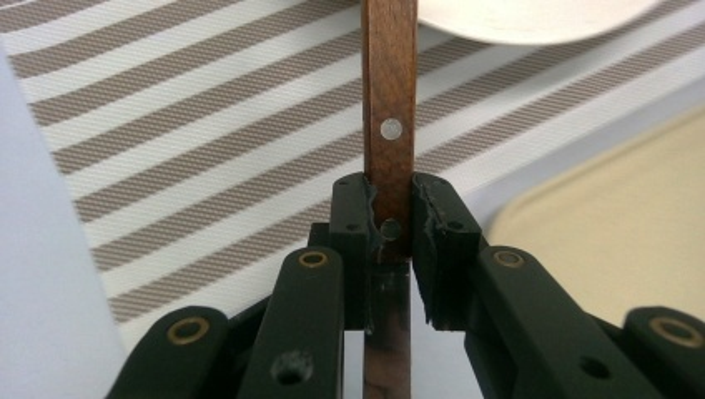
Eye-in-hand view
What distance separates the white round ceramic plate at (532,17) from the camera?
14.9 cm
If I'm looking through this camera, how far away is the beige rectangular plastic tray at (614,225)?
17.1 cm
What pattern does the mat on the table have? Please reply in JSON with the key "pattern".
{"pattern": "stripes"}
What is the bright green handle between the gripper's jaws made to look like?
It's brown, not green, and looks like wood.
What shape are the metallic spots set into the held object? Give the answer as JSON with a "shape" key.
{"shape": "round"}
